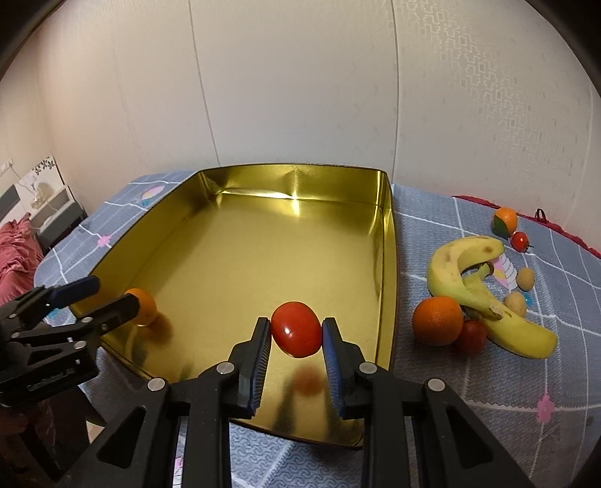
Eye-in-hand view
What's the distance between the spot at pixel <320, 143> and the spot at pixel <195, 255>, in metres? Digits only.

0.293

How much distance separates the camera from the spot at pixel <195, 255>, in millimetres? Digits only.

253

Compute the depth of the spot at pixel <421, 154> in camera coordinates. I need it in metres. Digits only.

0.311

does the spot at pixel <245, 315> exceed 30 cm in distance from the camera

no

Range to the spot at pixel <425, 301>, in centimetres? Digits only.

14.3

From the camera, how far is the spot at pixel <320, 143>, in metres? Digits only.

0.381

